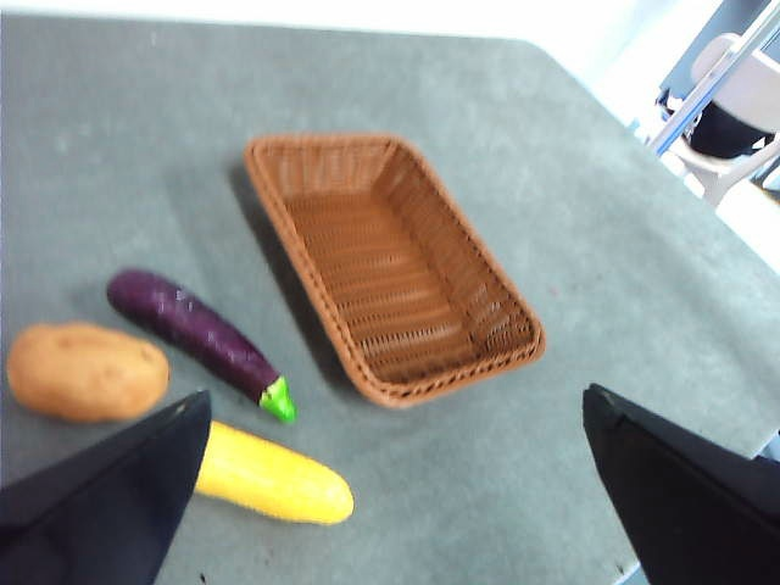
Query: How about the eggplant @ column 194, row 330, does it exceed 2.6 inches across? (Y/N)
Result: N
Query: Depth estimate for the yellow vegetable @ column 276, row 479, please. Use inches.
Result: 13.8 inches
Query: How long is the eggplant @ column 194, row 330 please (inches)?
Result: 6.0 inches
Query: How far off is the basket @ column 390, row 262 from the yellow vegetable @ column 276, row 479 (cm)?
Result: 26.9 centimeters
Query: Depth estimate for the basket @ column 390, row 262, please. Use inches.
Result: 22.2 inches
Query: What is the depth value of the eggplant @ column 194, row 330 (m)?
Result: 0.400 meters
